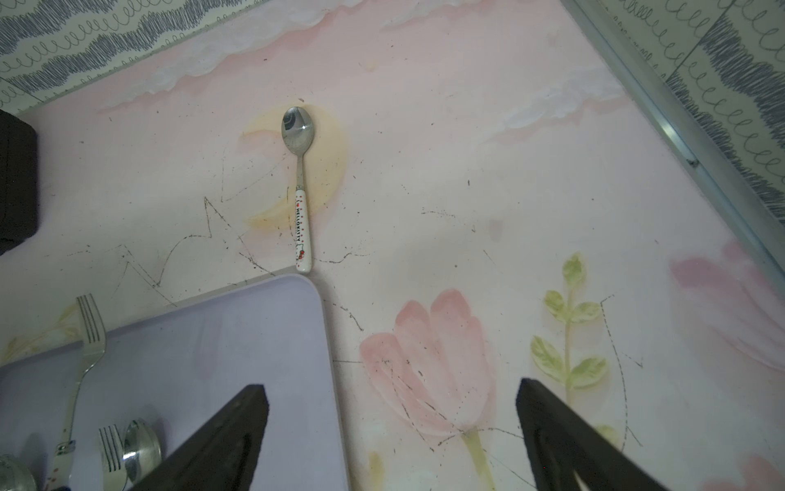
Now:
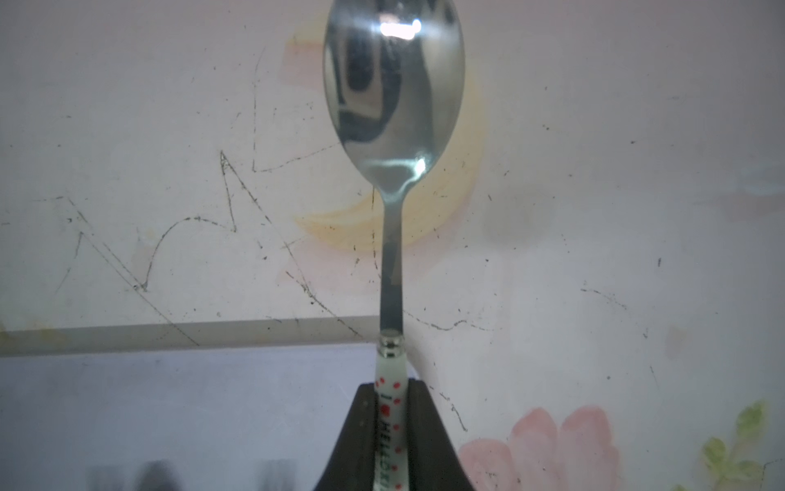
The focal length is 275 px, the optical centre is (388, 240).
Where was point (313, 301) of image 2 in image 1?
[255, 266]
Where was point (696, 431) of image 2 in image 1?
[534, 289]
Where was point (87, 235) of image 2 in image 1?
[131, 262]
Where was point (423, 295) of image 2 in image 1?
[322, 244]
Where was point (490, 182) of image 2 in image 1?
[353, 169]
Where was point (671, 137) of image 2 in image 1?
[455, 114]
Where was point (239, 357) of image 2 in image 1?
[210, 312]
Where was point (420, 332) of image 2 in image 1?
[322, 268]
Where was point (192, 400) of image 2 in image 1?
[180, 350]
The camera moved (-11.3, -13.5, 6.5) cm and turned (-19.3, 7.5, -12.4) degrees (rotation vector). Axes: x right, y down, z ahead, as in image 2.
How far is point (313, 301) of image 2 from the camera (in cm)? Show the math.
Same point in image 1: (255, 266)
Lens distortion: small
With the camera's turn undone = (255, 266) rotated by (19.3, -7.5, 12.4) degrees = (208, 133)
Disparity in y = 133 - 301 = -168 px
Pixels from centre = 133 - 240 = -107 px
Depth = (focal length * move down - pixels from centre * move ahead) / disparity = (275 * (-13.5) - (-107) * 6.5) / (-168) = (-3712.5 - (-695.5)) / (-168) = -3017 / (-168) = 18.0 cm
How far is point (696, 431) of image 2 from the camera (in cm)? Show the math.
Same point in image 1: (534, 289)
Lens distortion: small, but non-square pixels can throw off triangulation
Estimated depth ~ 17.8 cm
